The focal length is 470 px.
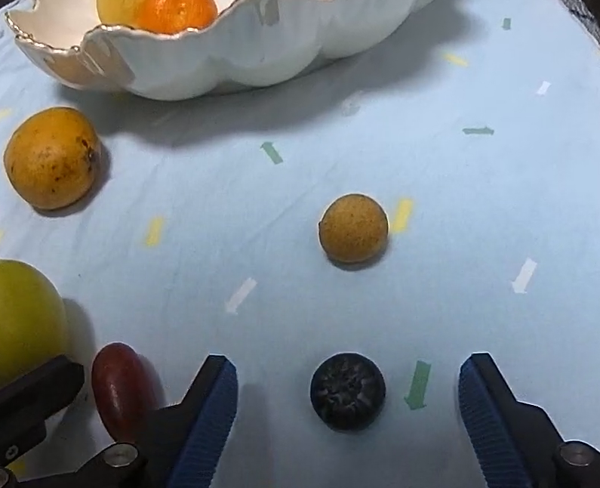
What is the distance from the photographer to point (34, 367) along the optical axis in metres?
0.126

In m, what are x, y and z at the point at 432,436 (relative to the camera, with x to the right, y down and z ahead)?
(0.036, 0.054, 0.120)

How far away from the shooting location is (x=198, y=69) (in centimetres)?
18.2

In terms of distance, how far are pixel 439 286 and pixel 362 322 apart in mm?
28

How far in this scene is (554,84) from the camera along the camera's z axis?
0.200 m

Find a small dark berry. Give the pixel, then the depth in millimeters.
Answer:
(346, 391), 122 millimeters

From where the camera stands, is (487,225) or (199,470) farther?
(487,225)

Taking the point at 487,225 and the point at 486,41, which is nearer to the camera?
the point at 487,225

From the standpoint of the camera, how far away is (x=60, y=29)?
0.251 meters

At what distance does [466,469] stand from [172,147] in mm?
182

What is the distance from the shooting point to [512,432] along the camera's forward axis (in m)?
0.078

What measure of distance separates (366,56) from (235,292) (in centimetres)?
15.1

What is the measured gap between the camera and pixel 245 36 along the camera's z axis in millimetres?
165

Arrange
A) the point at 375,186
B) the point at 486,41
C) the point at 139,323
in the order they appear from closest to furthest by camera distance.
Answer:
1. the point at 139,323
2. the point at 375,186
3. the point at 486,41

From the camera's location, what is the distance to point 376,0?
17.2 cm

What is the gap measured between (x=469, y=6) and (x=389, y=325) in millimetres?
227

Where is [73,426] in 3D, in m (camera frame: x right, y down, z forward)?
(-0.077, 0.060, 0.136)

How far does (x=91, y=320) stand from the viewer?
6.34 inches
